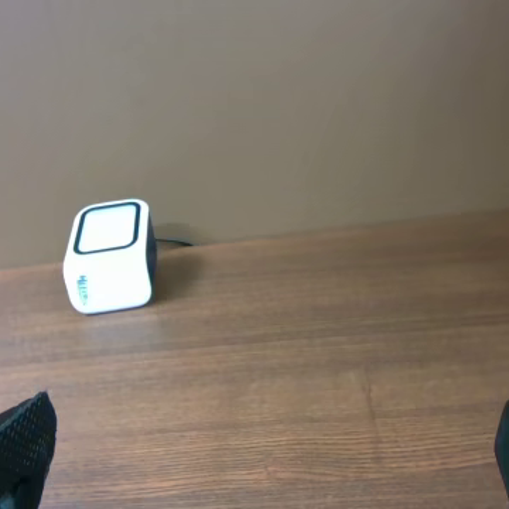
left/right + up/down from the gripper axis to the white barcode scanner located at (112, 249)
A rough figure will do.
It's 0.18m left and 0.13m down in the gripper's frame.
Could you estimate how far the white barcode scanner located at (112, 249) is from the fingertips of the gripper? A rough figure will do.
Estimated at 0.44m.
